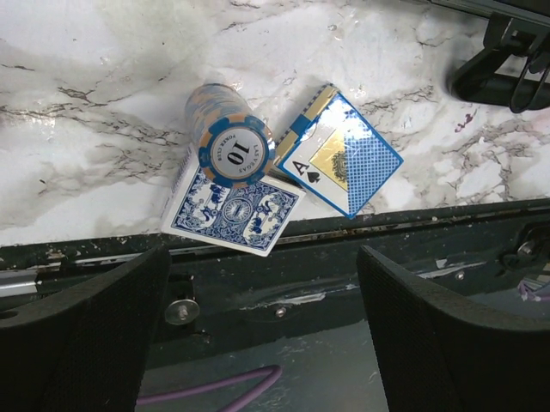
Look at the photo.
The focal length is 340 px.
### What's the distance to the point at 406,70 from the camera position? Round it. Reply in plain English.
Looking through the camera, the point at 406,70 is about 10 in away.

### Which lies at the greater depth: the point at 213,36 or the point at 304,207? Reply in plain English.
Looking at the point at 213,36 and the point at 304,207, the one further back is the point at 304,207.

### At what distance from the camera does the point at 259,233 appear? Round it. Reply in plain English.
The distance from the camera to the point at 259,233 comes out to 10 in.

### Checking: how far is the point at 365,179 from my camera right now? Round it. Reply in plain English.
Looking through the camera, the point at 365,179 is about 11 in away.

